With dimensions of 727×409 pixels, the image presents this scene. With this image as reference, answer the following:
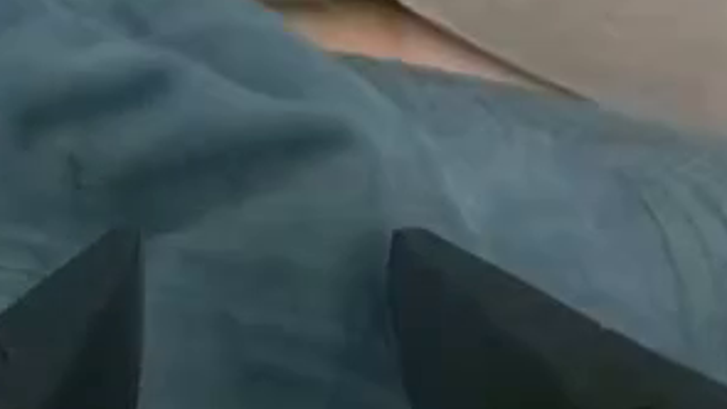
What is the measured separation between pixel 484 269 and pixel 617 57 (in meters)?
0.10

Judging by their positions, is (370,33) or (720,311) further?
(370,33)

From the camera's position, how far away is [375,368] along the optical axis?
12.1 centimetres

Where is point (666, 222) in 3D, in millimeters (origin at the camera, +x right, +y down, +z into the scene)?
(47, 2, 140)

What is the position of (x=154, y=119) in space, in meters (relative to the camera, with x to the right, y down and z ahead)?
(-0.033, -0.013, 0.123)

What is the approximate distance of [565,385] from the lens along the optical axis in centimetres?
7.3

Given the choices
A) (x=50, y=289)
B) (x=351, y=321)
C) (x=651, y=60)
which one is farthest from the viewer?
(x=651, y=60)

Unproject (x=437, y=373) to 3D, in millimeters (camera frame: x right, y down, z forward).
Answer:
(8, 19, 96)

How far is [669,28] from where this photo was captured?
0.18 meters

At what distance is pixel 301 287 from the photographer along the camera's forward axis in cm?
12.0

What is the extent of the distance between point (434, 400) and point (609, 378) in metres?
0.03

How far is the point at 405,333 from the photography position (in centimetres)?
10.5

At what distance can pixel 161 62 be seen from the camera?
0.407ft

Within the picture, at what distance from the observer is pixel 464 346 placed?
0.09m

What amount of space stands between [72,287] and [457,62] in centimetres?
13.7

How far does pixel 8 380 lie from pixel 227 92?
0.231 ft

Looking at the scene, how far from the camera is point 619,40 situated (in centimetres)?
18.3

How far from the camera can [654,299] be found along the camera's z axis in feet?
0.44

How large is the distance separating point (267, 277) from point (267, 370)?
0.01 m

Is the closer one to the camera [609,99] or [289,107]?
[289,107]

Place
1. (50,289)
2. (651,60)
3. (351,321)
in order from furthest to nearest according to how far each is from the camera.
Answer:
(651,60), (351,321), (50,289)

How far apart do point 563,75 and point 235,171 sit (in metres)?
0.10

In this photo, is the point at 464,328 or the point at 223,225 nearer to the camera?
the point at 464,328
